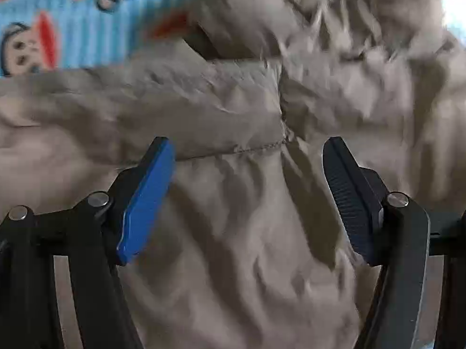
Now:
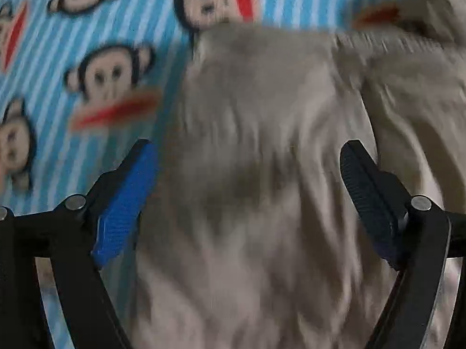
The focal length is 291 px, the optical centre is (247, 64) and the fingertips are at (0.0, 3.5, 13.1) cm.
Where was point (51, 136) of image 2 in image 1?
out of view
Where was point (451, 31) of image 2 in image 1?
[227, 29]
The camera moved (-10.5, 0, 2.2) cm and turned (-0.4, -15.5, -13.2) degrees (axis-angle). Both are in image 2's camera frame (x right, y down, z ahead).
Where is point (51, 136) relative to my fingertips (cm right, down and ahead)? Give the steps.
Match in image 1: out of view, so can't triangulate
Depth by eye ≈ 18.1 cm
Right of the camera ≈ -15.0 cm
Down from the camera ≈ 5.6 cm
Offset = (right, down, depth) - fingertips = (-15.0, 5.6, 18.1) - (0.0, 3.5, 13.1) = (-15.0, 2.1, 5.0) cm
Would closing now pinch that exact spot? no
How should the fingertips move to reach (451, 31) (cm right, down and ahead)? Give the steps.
Match in image 1: (227, 29)
Lens distortion: too large to triangulate
Depth by eye ≈ 17.4 cm
Right of the camera ≈ 14.9 cm
Down from the camera ≈ -2.4 cm
Offset = (right, down, depth) - fingertips = (14.9, -2.4, 17.4) - (0.0, 3.5, 13.1) = (14.9, -5.9, 4.3) cm
Would closing now pinch that exact spot? no
